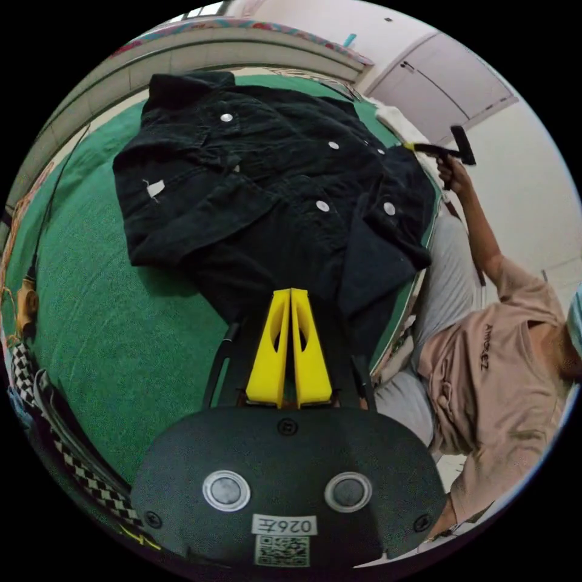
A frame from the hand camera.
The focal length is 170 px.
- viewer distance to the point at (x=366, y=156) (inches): 10
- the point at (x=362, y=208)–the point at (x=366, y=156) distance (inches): 7
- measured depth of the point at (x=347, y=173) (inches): 9
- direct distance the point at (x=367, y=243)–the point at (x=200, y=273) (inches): 7
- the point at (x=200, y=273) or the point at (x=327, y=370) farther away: point at (x=200, y=273)
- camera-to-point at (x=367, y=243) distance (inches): 8
